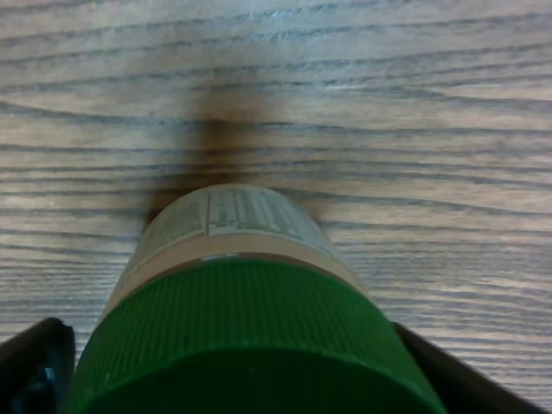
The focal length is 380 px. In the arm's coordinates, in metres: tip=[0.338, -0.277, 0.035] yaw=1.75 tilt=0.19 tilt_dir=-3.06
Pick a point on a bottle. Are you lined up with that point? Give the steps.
Bottle: pixel (232, 230)
Spot straight below the gripper: (217, 271)
Error right in the picture ≈ 0.003 m
Error up in the picture ≈ 0.030 m
Picture right, in the arm's axes = (cos(yaw), sin(yaw)) = (cos(1.75), sin(1.75)) = (-0.178, 0.984)
Picture up, in the arm's axes = (-sin(yaw), cos(yaw)) = (-0.984, -0.178)
Move = error right × picture right + error up × picture up = 0.003 × (-0.178, 0.984) + 0.030 × (-0.984, -0.178) = (-0.030, -0.002) m
New position = tip + move = (0.338, -0.277) + (-0.030, -0.002) = (0.308, -0.279) m
Length of the move = √((-0.030)² + (-0.002)²) = 0.030 m
Lined up (within 0.02 m)? 0.030 ≥ 0.02, so no
